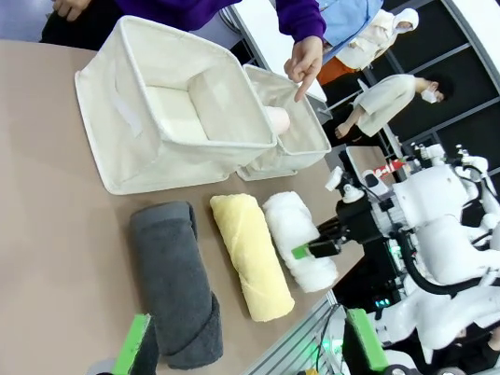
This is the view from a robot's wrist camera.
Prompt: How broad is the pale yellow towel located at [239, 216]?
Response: 6.9 cm.

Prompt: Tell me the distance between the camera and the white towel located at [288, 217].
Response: 66.6 cm.

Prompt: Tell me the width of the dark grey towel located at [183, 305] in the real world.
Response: 8.4 cm.

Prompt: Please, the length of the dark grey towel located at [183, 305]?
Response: 20.1 cm.

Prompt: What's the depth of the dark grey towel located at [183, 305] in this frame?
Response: 38.3 cm.

